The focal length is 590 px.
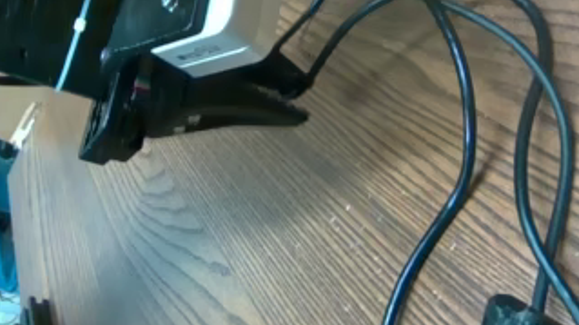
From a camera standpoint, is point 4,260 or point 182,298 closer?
point 182,298

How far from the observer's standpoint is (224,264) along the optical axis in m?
0.372

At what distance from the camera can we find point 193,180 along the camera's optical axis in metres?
0.435

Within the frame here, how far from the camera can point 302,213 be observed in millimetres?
330

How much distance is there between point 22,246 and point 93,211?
0.733ft

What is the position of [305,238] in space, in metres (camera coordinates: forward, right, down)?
(0.322, 0.008, 0.040)

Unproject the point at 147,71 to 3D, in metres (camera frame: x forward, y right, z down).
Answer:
(0.233, -0.057, -0.037)

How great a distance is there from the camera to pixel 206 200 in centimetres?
41.3

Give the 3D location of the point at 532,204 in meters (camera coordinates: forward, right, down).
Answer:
(0.233, 0.089, 0.015)

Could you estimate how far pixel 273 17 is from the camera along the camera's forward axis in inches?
7.90

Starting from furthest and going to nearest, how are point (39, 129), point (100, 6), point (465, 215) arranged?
point (39, 129) → point (465, 215) → point (100, 6)

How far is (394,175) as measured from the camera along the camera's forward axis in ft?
0.943

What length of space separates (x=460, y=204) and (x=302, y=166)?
0.354 ft

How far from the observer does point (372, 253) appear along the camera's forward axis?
11.17 inches

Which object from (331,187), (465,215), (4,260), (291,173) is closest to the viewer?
(465,215)

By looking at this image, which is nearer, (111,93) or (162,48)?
(162,48)

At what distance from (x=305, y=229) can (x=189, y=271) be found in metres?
0.113

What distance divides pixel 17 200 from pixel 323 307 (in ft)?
2.170

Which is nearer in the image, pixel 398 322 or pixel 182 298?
pixel 398 322

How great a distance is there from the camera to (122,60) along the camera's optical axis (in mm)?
227

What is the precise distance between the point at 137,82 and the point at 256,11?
6.5 cm

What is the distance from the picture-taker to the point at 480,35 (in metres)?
0.273

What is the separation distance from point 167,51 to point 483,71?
141 millimetres
